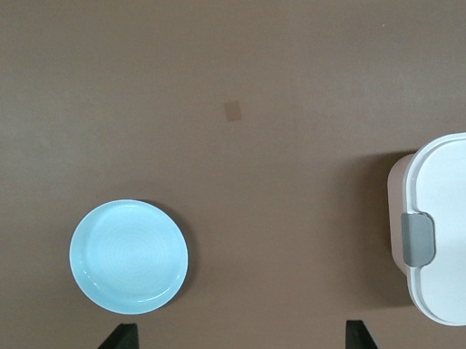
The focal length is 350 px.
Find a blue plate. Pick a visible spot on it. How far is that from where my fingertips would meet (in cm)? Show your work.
Where the fingertips would meet: at (244, 328), depth ≈ 16.4 cm
Blue plate: at (128, 247), depth ≈ 56.4 cm
Forward = object depth - fingertip depth = 56.4 - 16.4 = 40.0 cm
Right of the fingertips ≈ -21.3 cm
Down from the fingertips ≈ 2.0 cm
Distance = √(forward² + right² + down²) = √(40.0² + (-21.3)² + 2.0²) = 45.4 cm
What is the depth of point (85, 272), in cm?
56.6
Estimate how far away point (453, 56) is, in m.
0.54
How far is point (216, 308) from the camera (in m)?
0.58
